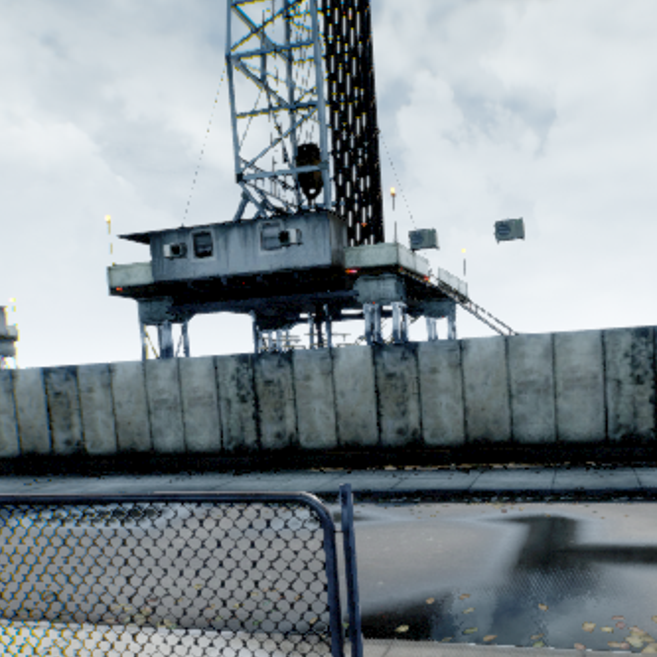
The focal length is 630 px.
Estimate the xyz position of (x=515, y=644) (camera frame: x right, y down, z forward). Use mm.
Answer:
(1980, 3355, 6110)

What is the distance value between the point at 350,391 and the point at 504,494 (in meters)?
5.92

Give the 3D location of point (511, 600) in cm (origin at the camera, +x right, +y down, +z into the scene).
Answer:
(229, 342, 729)

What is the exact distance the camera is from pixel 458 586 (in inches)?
314

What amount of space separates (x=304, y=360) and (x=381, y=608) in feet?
36.3

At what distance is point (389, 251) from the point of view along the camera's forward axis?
22437 mm

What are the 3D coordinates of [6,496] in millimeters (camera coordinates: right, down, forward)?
(-1984, 1085, 4228)

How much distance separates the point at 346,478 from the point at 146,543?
5560mm

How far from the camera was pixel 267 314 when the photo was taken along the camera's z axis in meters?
32.3

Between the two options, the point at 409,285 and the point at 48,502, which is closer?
the point at 48,502

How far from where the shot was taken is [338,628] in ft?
10.9

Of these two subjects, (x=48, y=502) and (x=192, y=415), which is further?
(x=192, y=415)

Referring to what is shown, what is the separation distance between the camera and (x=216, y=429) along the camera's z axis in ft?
63.3

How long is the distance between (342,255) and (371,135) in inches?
348

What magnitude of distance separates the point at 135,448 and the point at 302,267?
7.96 meters

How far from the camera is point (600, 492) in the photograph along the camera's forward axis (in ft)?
40.1

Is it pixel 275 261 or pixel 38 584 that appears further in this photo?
pixel 275 261

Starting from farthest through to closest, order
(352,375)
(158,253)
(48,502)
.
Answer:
1. (158,253)
2. (352,375)
3. (48,502)

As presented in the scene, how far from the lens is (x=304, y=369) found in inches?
718

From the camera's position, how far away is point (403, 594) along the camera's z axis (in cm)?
792

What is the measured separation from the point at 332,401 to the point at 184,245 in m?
9.22

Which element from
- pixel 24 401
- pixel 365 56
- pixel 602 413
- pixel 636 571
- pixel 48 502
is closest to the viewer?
pixel 48 502

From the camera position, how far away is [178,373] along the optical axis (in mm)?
19829
